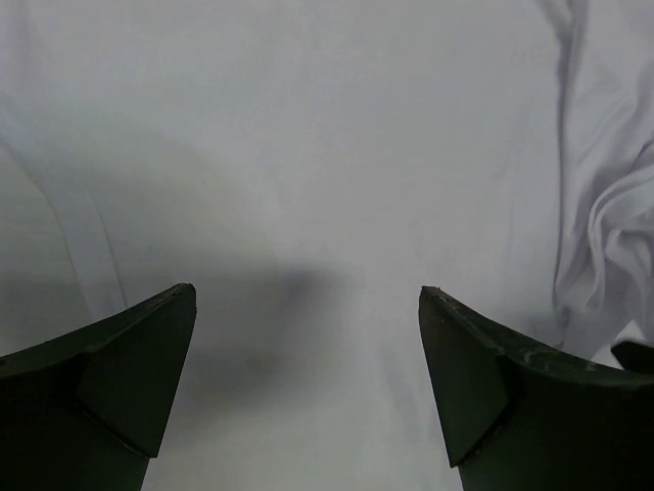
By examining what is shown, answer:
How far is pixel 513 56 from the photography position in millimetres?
224

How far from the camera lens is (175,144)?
16.1 centimetres

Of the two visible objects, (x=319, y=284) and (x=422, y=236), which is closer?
(x=319, y=284)

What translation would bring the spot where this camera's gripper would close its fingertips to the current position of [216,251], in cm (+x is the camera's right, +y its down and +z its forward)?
(-4.1, -1.6, 2.9)

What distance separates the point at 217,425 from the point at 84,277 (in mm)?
98

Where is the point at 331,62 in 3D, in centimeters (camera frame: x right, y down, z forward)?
(0.6, -8.4, 18.0)

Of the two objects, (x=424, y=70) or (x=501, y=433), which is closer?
(x=501, y=433)

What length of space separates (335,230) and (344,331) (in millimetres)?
58

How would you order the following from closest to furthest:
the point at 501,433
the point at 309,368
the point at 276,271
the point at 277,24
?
the point at 501,433
the point at 277,24
the point at 276,271
the point at 309,368

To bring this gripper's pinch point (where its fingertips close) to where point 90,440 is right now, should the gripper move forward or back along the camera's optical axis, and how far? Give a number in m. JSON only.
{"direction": "back", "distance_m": 0.065}

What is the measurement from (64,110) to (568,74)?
0.898 feet

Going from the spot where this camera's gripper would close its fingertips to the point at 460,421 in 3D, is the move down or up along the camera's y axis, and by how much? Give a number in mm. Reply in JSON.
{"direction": "down", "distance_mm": 29}

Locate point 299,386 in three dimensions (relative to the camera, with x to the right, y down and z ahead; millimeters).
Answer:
(-10, 74, 217)

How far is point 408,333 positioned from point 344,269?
0.213 feet

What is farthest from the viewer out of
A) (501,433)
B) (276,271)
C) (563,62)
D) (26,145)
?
(563,62)

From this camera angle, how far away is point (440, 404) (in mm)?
122

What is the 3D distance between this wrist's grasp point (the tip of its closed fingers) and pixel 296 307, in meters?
0.06

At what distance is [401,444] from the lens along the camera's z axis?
0.869 feet

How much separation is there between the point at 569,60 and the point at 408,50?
0.402 ft

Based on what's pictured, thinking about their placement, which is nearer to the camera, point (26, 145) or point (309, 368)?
point (26, 145)

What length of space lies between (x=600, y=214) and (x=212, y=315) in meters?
0.29

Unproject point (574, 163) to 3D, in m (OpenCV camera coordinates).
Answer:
(0.173, -0.059, 0.270)

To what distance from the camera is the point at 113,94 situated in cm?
14.7

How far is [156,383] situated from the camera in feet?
0.38

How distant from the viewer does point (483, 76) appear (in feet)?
0.72

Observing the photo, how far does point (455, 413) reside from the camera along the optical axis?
10.9cm

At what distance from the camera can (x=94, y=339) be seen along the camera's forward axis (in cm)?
9.2
